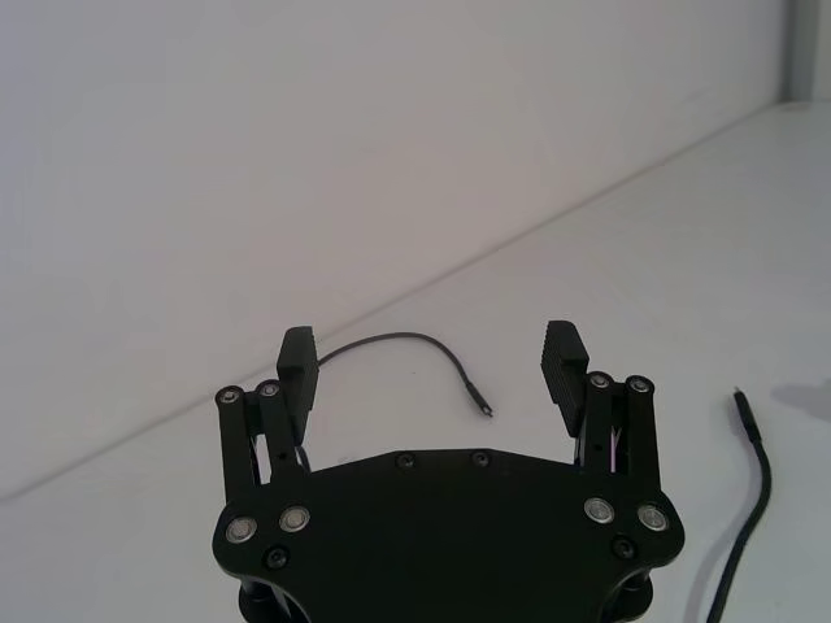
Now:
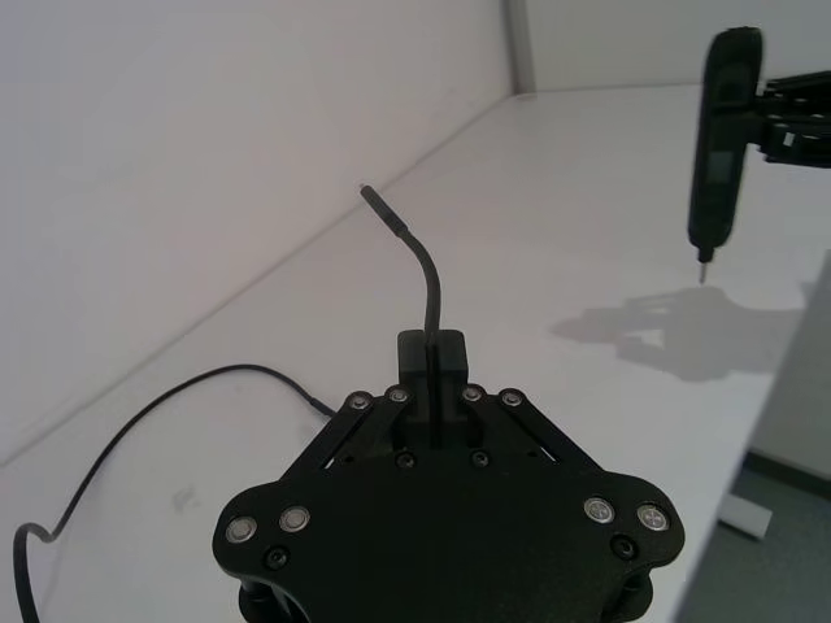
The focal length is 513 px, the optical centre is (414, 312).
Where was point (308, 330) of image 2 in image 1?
[483, 318]
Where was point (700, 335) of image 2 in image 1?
out of view
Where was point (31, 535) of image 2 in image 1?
hidden
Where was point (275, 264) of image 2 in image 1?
[468, 248]
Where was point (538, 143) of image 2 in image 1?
[798, 162]
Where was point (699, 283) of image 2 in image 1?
out of view
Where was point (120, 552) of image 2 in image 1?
hidden
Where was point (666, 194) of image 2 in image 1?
out of view
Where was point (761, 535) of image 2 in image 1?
out of view
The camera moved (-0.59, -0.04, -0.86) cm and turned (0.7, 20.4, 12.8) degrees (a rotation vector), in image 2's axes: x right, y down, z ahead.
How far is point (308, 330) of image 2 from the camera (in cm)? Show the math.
Match in image 1: (483, 318)
Lens distortion: small
Without the rotation = (483, 318) rotated by (-0.7, -20.4, -12.8) degrees = (300, 329)
Disparity in x = 300 - 308 = -8 px, too small to triangulate
Estimated depth ≈ 49.7 cm
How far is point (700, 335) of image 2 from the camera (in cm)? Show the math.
Match in image 1: out of view, so can't triangulate
Estimated depth ≈ 36.3 cm
